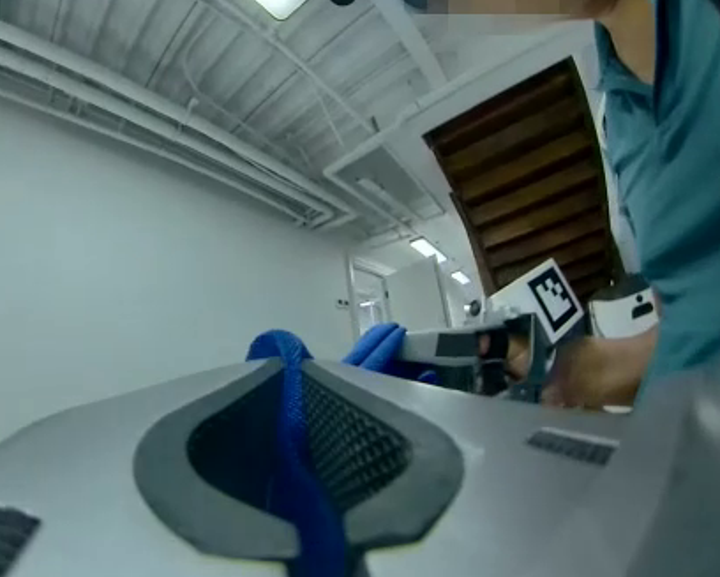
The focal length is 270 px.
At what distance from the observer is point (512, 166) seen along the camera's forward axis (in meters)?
2.004

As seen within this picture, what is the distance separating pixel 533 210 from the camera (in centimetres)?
233.6

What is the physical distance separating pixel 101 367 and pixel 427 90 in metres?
2.675

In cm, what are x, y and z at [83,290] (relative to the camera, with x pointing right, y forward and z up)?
(-138.4, 91.6, -8.9)

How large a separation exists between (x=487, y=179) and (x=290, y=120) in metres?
1.672

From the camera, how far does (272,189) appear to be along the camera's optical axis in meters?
2.044

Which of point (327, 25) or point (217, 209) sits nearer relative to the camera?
point (327, 25)

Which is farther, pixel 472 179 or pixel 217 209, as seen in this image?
pixel 472 179

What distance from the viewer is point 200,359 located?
56.88 inches

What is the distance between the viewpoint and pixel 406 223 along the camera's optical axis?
9.706ft

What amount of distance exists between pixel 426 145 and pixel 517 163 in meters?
0.819

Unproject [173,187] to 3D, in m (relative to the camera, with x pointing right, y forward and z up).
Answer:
(-1.243, 1.407, 0.653)

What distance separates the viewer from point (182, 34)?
2.677ft

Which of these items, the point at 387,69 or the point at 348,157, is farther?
the point at 348,157

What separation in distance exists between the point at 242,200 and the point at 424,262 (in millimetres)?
2205

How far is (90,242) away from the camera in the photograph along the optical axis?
37.44 inches

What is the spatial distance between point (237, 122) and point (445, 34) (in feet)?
5.135

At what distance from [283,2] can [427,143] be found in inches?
55.97

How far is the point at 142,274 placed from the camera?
1.199 m

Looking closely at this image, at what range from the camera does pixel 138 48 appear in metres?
0.779

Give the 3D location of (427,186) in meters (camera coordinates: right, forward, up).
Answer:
(0.656, 2.373, 0.913)
